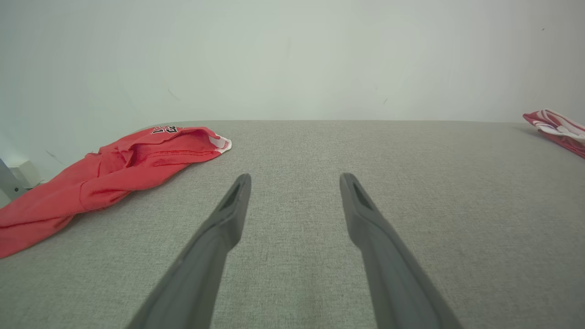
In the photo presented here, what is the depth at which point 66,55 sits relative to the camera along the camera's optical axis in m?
0.535

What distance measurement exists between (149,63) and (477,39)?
83.8 cm

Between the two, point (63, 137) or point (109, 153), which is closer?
point (109, 153)

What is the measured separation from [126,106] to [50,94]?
21.6cm

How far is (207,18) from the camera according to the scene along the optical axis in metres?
0.508

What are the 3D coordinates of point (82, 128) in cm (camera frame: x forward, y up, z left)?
(63.6, 13.7, 63.1)

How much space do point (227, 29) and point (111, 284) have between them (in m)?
0.557

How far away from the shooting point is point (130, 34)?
20.46 inches

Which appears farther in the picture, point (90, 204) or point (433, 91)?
point (433, 91)

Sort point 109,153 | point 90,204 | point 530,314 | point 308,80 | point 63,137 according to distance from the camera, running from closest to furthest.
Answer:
point 530,314
point 90,204
point 109,153
point 308,80
point 63,137

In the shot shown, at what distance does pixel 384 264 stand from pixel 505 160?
39.0cm

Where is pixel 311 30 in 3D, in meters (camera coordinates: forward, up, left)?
(0.524, 0.344, -0.046)

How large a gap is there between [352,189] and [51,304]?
261 mm

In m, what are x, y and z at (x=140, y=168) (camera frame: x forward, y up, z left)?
(0.264, 0.007, 0.184)

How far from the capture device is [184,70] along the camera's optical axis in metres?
0.565

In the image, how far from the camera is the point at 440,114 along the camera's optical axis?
2.078 feet

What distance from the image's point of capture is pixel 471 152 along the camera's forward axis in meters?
0.338

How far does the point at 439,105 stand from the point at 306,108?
380 mm

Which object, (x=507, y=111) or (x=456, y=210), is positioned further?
(x=507, y=111)

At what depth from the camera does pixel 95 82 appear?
573mm

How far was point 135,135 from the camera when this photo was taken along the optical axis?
34.9 centimetres

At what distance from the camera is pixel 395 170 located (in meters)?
0.295

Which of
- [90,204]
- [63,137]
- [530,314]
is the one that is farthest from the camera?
[63,137]
